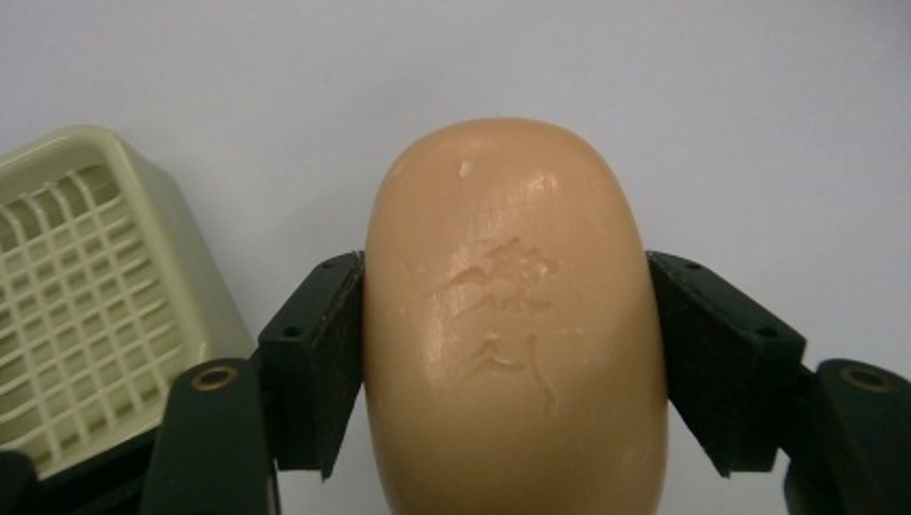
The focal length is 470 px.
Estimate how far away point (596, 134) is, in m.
0.200
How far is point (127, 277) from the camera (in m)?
0.168
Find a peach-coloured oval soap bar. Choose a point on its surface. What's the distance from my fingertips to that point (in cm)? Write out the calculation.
Where the fingertips would meet: at (495, 288), depth ~ 11.4 cm
Peach-coloured oval soap bar: at (516, 398), depth ~ 7.3 cm
Forward = object depth - fingertip depth = 7.3 - 11.4 = -4.1 cm
Right of the fingertips ~ 0.0 cm
Down from the fingertips ~ 1.5 cm
Total distance = sqrt(forward**2 + right**2 + down**2) = sqrt((-4.1)**2 + 0.0**2 + 1.5**2) = 4.4 cm
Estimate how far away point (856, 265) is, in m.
0.175
